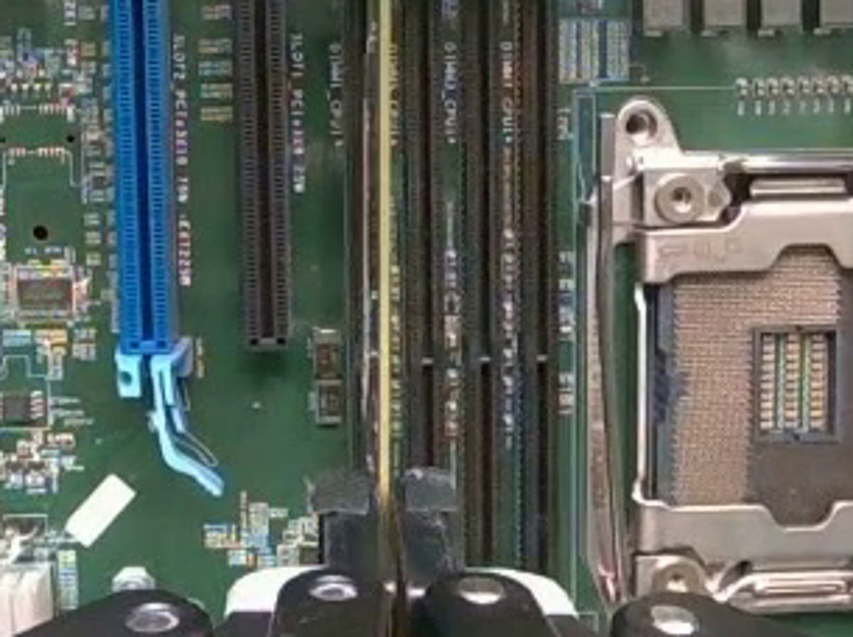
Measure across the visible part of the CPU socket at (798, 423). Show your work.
Actual size ≈ 8.4 cm
Opposite edges: (794, 155), (801, 610)
Apparent size = √((801 − 794)² + (610 − 155)²) = 455 px
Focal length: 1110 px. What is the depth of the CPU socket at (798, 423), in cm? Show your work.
Distance from the camera = focal length × actual size / apparent size = 1110 × 8.4 / 455 = 20.5 cm
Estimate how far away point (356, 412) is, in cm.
20.0
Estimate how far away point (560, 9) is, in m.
0.196
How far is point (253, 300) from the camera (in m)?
0.193
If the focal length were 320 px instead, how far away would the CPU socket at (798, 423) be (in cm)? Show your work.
Distance from the camera = focal length × actual size / apparent size = 320 × 8.4 / 455 = 5.9 cm
